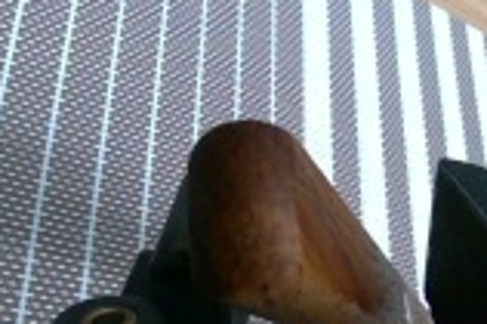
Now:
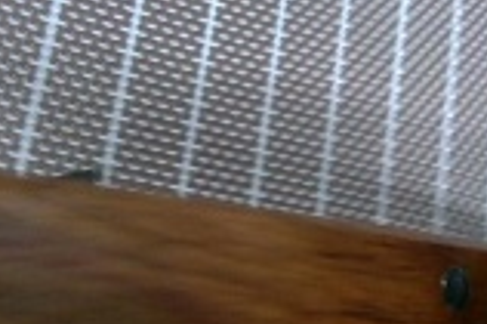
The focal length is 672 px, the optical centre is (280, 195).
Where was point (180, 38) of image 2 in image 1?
[19, 189]
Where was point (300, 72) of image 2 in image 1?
[116, 213]
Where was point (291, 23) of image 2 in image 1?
[108, 176]
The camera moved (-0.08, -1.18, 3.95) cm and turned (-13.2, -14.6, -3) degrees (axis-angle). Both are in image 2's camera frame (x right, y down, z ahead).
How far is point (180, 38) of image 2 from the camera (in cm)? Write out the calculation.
Same point in image 1: (19, 189)
Lens distortion: small
Corrected for the turn = (19, 189) rotated by (13.2, 14.6, 3) degrees = (202, 27)
Disparity in x = 202 - 180 = 22 px
Pixels from centre = 202 - 280 = -78 px
Depth = (focal length · move right - pixels from centre · move ahead) / disparity = (672 · (-0.08) - (-78) · 3.95) / 22 = (-53.76 - (-308.1)) / 22 = 254.34 / 22 = 11.6 cm
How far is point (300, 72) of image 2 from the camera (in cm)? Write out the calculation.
Same point in image 1: (116, 213)
Lens distortion: small
Corrected for the turn = (116, 213) rotated by (13.2, 14.6, 3) degrees = (293, 53)
Disparity in y = 53 - 72 = -19 px
Pixels from centre = 53 - 195 = -142 px
Depth = (focal length · move down - pixels from centre · move ahead) / disparity = (672 · (-1.18) - (-142) · 3.95) / (-19) = (-792.96 - (-560.9)) / (-19) = -232.06 / (-19) = 12.2 cm
